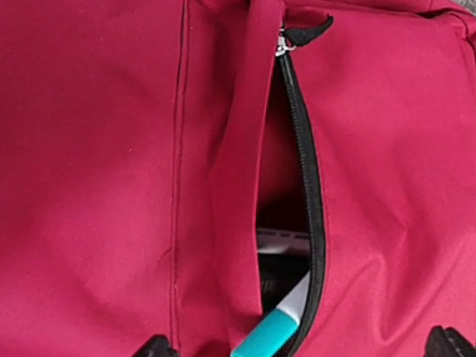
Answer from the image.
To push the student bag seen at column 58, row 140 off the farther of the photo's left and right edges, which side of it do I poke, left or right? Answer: left
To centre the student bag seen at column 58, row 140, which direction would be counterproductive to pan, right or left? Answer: right
